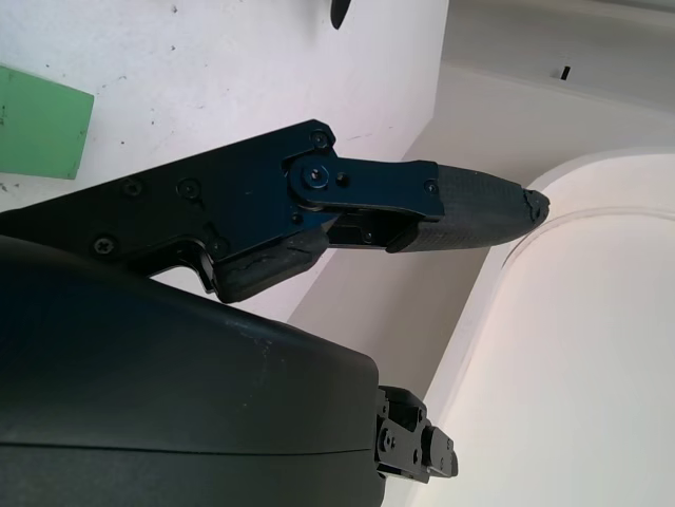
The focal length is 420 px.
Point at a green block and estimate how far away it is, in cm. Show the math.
Location: (40, 124)
Endpoints: (36, 175), (47, 80)
Apparent size = sqrt((47 - 36)^2 + (175 - 80)^2) = 96 px
Physical size ≈ 4.9 cm
Depth = focal length * physical size / apparent size = 420 * 4.9 / 96 = 21.4 cm
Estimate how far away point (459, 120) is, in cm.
137.5
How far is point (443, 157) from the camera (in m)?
1.293
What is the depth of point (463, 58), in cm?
161.5
